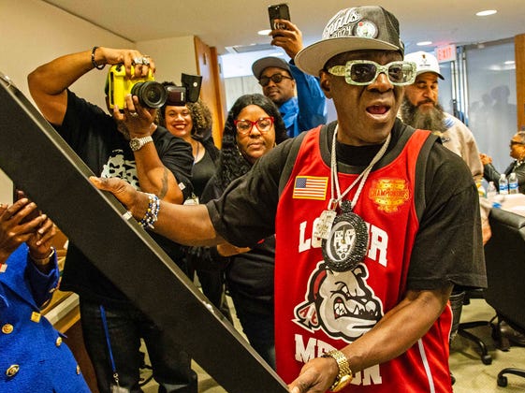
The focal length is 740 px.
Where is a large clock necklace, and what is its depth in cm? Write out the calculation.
Position in the image: (342, 219)
Opposite edges: (337, 125), (337, 271)
Size in the image = 271 - 125 = 146 px
True size ≈ 23.5 cm
Distance from the camera = focal length * true size / size in the image = 740 * 23.5 / 146 = 119.1 cm
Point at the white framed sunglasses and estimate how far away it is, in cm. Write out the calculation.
Position in the image: (373, 71)
Opposite edges: (325, 70), (415, 73)
Size in the image = sqrt((415 - 325)^2 + (73 - 70)^2) = 90 px
True size ≈ 14.8 cm
Distance from the camera = focal length * true size / size in the image = 740 * 14.8 / 90 = 121.7 cm
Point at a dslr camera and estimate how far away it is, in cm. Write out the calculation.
Position in the image: (150, 89)
Opposite edges: (107, 86), (199, 93)
Size in the image = sqrt((199 - 107)^2 + (93 - 86)^2) = 92 px
True size ≈ 20.3 cm
Distance from the camera = focal length * true size / size in the image = 740 * 20.3 / 92 = 163.3 cm
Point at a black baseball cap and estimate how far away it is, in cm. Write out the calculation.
Position in the image: (352, 36)
Opposite edges: (294, 59), (397, 19)
Size in the image = sqrt((397 - 294)^2 + (59 - 19)^2) = 110 px
True size ≈ 17.8 cm
Distance from the camera = focal length * true size / size in the image = 740 * 17.8 / 110 = 119.7 cm
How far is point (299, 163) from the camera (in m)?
1.285
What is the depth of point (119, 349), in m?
1.840
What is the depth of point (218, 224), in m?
1.365
